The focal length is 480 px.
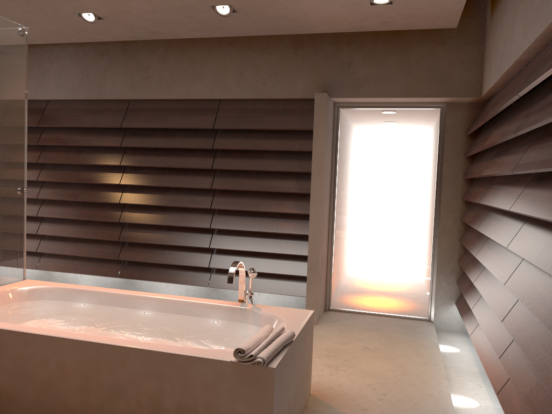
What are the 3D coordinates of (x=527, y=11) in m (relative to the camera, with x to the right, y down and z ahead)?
(1.35, -1.05, 2.57)

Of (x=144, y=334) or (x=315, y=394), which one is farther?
(x=315, y=394)

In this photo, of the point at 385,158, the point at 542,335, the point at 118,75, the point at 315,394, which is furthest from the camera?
the point at 118,75

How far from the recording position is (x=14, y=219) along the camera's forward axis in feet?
10.4

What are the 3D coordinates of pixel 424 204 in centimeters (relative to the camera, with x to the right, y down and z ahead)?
(137, -2, 440)

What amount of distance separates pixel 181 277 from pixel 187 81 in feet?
6.27

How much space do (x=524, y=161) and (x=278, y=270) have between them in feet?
8.45

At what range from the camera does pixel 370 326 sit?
13.7 feet

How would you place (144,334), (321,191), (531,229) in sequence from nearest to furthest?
(531,229), (144,334), (321,191)

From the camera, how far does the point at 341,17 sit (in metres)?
3.63

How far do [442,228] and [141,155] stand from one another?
297cm

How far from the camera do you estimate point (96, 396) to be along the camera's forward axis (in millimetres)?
2141

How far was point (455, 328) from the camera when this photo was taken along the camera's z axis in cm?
435

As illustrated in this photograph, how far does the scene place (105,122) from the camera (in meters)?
4.81

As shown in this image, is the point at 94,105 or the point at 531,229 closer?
the point at 531,229

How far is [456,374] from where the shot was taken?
337 centimetres

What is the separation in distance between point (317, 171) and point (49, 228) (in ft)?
9.71

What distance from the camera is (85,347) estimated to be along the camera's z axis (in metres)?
2.14

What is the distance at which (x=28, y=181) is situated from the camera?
517 centimetres

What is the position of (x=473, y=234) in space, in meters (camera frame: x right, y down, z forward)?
(1.60, 0.22, 3.89)

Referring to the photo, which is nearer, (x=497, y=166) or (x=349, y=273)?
(x=497, y=166)

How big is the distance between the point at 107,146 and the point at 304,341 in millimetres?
3312

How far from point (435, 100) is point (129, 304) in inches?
120
